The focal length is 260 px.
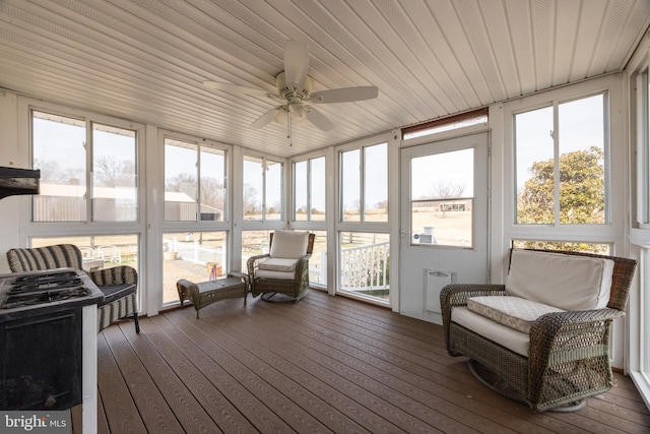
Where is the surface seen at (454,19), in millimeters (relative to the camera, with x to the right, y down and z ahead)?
(810, -1232, 1629)

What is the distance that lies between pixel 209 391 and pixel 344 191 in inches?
131

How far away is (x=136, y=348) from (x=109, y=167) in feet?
7.22

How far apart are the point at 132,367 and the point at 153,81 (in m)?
2.51

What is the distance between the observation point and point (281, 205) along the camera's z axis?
5.35m

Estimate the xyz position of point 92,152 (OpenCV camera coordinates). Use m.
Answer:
(-2.81, -0.77, 3.15)

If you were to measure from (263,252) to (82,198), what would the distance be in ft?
8.84

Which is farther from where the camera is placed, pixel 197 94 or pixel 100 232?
pixel 100 232

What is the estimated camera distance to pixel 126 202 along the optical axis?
338cm

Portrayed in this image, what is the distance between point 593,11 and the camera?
1.55m

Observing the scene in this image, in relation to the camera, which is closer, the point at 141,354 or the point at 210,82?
the point at 210,82

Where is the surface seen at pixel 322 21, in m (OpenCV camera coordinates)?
(-0.02, -1.23, 1.64)

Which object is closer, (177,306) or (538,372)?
(538,372)

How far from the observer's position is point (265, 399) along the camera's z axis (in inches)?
72.4

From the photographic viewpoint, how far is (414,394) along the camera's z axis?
1887 millimetres

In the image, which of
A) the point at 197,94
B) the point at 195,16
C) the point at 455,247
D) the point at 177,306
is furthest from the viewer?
the point at 177,306

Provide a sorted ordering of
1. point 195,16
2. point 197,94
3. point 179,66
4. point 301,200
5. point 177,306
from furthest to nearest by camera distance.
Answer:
point 301,200, point 177,306, point 197,94, point 179,66, point 195,16

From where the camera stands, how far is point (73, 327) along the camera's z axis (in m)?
1.23

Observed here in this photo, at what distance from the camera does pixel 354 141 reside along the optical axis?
4242 mm

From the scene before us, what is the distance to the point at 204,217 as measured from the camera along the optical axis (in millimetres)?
4098

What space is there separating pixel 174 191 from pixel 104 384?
8.19ft

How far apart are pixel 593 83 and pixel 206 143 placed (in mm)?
4619

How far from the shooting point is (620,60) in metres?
2.04
